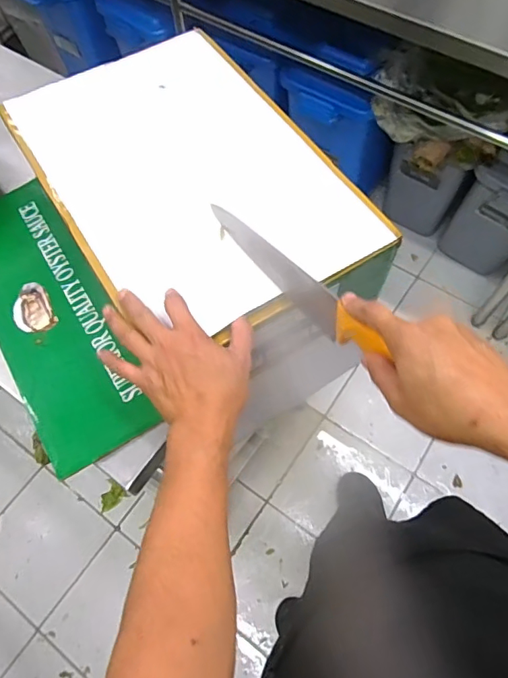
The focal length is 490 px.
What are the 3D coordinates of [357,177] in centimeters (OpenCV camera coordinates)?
(34.2, -53.4, 160.3)

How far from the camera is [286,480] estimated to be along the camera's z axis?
1.463 m

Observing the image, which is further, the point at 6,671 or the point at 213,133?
the point at 6,671

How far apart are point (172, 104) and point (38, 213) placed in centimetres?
28.0

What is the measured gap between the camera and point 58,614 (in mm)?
1346

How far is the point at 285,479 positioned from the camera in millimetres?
1463

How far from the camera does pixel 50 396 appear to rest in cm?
65.8

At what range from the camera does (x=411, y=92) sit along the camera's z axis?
1.225m

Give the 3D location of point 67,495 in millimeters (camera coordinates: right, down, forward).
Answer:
(-557, 466, 1467)

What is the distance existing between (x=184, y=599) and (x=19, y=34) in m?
2.703

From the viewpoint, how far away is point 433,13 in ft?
3.903

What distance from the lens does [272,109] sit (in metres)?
0.667

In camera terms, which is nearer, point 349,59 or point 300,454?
point 349,59

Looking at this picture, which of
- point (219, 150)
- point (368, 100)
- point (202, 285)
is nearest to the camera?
point (202, 285)

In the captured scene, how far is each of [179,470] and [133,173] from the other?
0.414 metres

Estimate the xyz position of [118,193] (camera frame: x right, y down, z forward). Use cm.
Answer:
(-17.4, -18.6, 62.4)

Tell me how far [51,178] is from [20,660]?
4.280ft

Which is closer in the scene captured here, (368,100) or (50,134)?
(50,134)

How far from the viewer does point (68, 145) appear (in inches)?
25.74

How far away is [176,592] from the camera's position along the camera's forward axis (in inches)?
13.30

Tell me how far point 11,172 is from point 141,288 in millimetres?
501

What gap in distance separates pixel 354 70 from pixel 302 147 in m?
0.839

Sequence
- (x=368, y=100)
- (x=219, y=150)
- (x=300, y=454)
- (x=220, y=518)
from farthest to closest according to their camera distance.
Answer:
(x=300, y=454) > (x=368, y=100) > (x=219, y=150) > (x=220, y=518)
